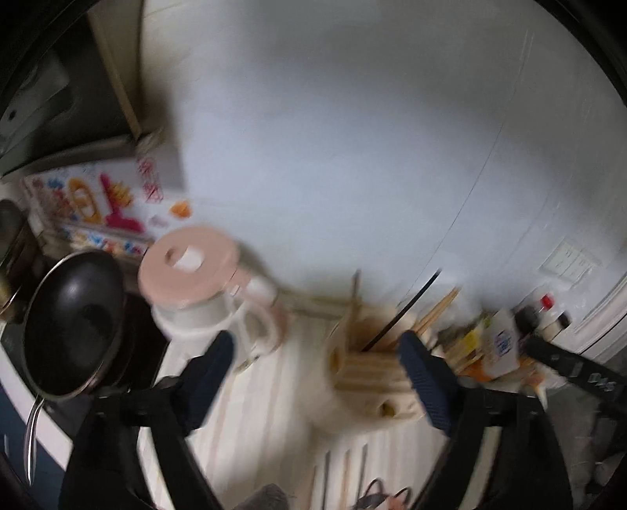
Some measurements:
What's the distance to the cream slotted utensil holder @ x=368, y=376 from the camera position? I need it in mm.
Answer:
226
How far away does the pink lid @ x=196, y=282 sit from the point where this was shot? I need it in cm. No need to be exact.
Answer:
24
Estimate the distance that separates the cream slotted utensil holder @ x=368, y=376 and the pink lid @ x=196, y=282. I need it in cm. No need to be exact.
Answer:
21
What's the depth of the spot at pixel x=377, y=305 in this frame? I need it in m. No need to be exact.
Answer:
0.48
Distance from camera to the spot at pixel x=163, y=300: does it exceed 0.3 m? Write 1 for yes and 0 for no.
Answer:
0
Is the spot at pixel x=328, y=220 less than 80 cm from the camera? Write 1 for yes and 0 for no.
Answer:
1
